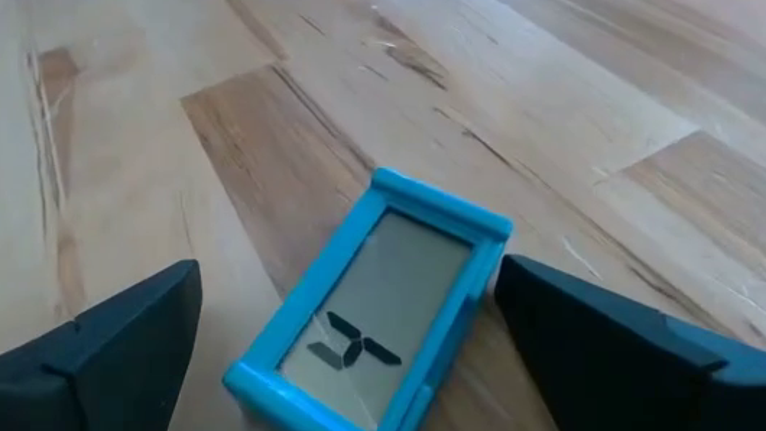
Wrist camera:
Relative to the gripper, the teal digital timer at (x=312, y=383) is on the left.
